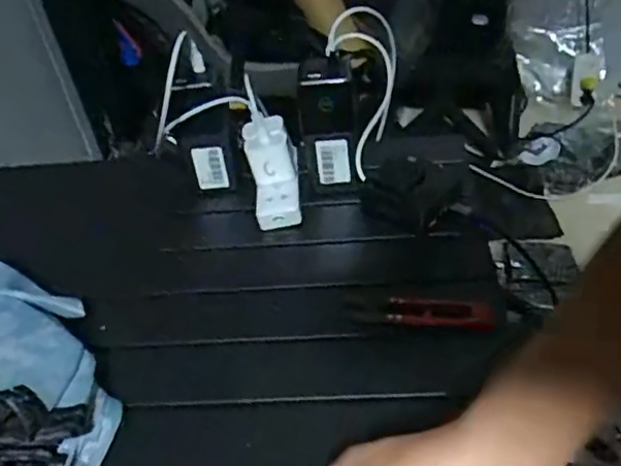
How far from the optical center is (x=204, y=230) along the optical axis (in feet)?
2.080

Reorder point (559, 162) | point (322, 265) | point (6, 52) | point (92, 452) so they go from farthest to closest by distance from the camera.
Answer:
point (559, 162) → point (6, 52) → point (322, 265) → point (92, 452)

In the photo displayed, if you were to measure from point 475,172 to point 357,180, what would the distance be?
65.5cm

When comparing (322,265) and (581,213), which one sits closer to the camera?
(322,265)

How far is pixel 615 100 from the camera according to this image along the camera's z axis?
1.448 m

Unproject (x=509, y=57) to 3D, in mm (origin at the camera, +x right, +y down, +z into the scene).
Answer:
(473, -419, 1465)

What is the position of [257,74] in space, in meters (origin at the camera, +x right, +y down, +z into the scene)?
(-0.096, -0.286, 1.125)

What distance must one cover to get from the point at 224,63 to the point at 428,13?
42.3cm

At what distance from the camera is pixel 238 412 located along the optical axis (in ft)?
1.543

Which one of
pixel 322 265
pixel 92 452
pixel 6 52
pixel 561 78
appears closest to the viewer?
pixel 92 452

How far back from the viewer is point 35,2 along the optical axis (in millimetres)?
1118

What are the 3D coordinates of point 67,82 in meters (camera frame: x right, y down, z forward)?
(-0.466, -0.289, 1.211)

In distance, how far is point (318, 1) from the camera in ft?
4.139

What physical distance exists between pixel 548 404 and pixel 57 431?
319 millimetres

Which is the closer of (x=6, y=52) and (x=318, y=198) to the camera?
(x=318, y=198)

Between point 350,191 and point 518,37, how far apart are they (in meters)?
0.987

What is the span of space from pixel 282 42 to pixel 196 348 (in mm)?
956

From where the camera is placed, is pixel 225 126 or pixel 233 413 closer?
pixel 233 413

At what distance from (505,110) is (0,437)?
129.8 centimetres

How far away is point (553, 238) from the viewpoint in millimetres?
1194

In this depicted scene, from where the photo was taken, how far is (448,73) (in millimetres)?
1428

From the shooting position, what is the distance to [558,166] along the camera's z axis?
51.05 inches

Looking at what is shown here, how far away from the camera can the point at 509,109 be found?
4.786 feet
